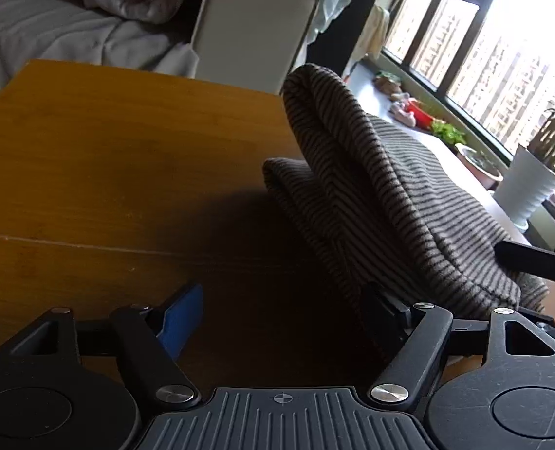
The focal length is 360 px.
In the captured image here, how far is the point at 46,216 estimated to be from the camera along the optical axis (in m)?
0.18

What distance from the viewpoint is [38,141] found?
0.745 feet

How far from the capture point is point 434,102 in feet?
9.01

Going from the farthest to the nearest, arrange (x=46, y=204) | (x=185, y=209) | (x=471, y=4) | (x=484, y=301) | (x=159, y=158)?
1. (x=471, y=4)
2. (x=159, y=158)
3. (x=185, y=209)
4. (x=46, y=204)
5. (x=484, y=301)

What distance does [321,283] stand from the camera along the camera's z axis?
0.737 feet

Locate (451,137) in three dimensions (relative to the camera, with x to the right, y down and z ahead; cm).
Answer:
(119.7, -58.7, 225.8)

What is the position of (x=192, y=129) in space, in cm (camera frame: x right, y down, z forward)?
(-7.5, -8.3, 30.9)

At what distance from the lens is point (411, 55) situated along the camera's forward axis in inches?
126.26

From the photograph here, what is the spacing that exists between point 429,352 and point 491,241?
175mm

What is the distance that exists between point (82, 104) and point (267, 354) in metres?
0.27

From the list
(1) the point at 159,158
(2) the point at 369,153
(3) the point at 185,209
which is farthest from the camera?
(1) the point at 159,158

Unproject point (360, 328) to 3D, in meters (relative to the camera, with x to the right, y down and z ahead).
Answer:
(0.049, 0.062, 0.207)

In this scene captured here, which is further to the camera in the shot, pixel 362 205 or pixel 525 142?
pixel 525 142

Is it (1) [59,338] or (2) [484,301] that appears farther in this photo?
(2) [484,301]

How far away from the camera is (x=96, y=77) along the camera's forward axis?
32.8 centimetres

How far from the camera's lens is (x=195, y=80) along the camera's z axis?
1.287ft

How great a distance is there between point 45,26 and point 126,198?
0.73m

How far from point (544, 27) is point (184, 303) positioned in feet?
9.38

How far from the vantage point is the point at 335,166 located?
18.1 cm

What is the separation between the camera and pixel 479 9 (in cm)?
227.0

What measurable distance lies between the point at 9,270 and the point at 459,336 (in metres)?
0.20

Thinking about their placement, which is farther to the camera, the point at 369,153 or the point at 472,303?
the point at 369,153

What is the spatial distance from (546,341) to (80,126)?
12.43 inches
